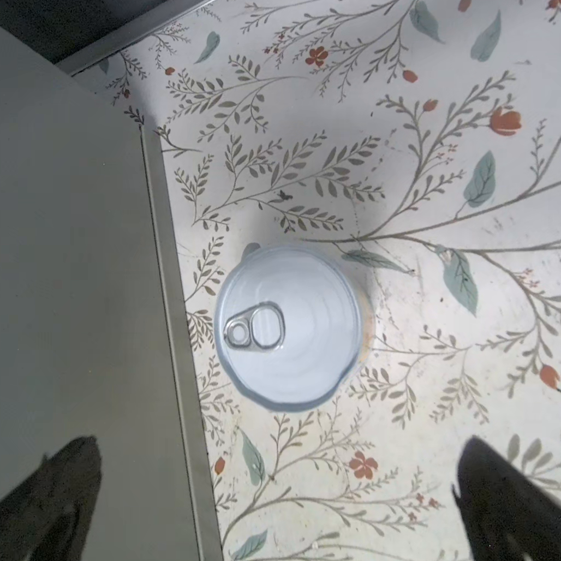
Q: Hey, how wide's the white round container at pixel 292,314?
(A) 12.9 cm
(B) 7.4 cm
A: B
